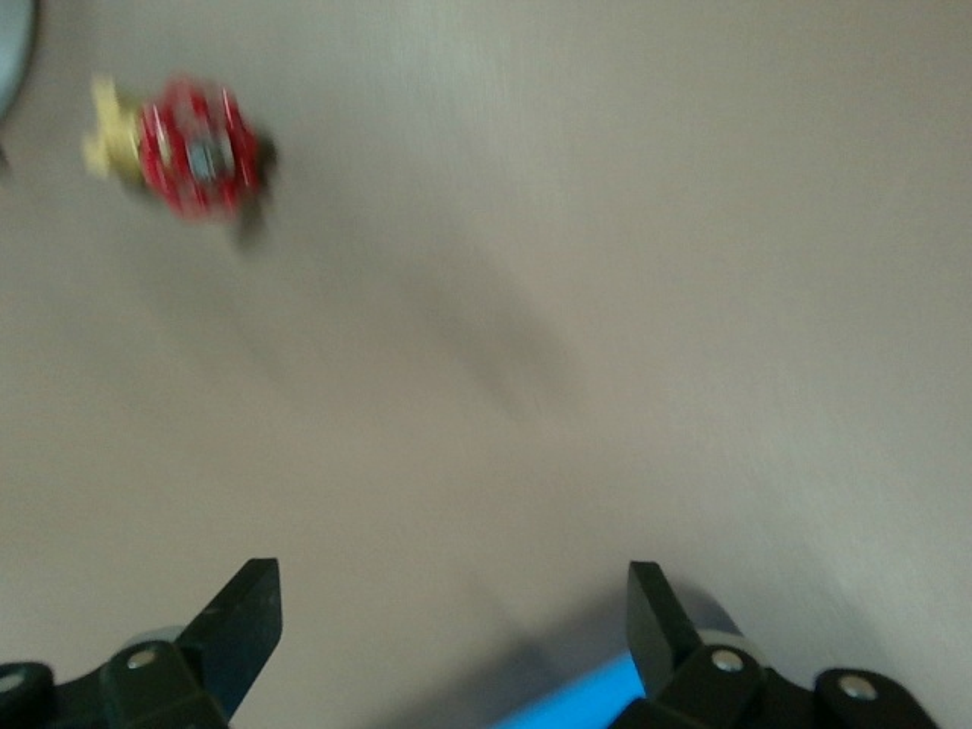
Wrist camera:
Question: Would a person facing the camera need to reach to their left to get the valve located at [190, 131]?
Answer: No

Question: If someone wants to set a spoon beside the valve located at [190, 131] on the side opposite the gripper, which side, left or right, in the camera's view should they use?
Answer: Left

